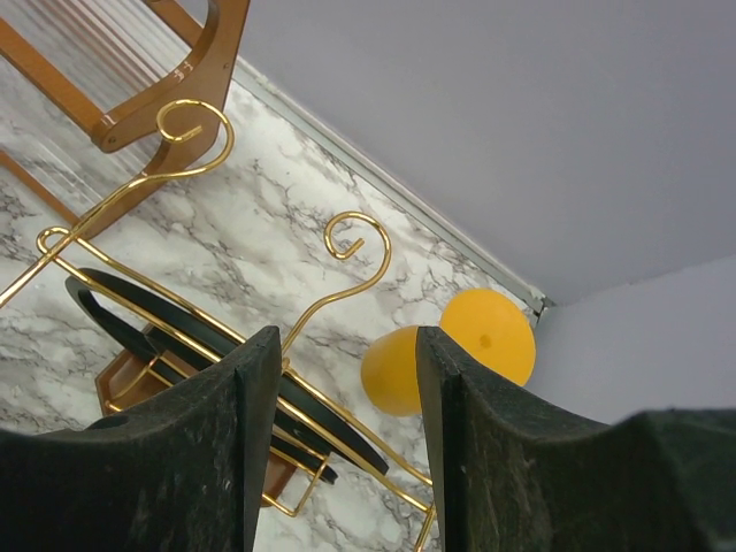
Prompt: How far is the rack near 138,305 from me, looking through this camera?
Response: 9.1 inches

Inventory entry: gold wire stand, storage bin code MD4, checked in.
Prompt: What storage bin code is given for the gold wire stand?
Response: Bin code MD4

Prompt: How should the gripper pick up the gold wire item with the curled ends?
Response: Grip one of its wires gently and lift slowly so the pieces it holds don't slip out.

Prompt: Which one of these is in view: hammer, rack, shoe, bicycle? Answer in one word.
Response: Rack

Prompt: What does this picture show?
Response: Black gripper fingers reach over a marble-patterned surface with a gold wire stand holding dark flat pieces, a brown slatted item and two yellow-orange rounded objects.

